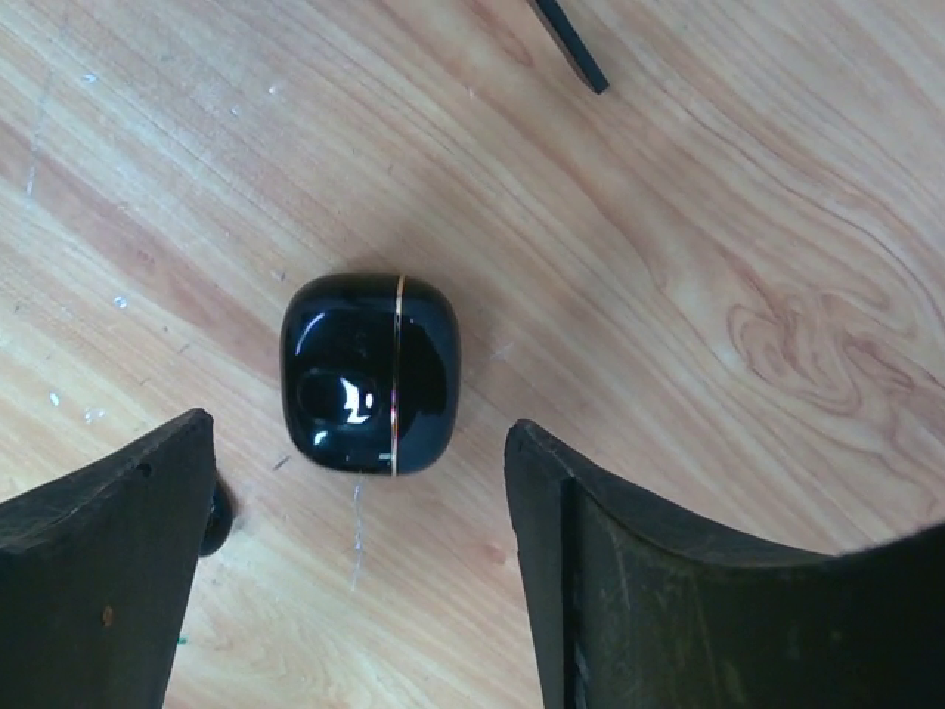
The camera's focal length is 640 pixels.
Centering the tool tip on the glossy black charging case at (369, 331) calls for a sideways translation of 3 mm right.
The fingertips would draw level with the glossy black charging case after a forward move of 16 mm.
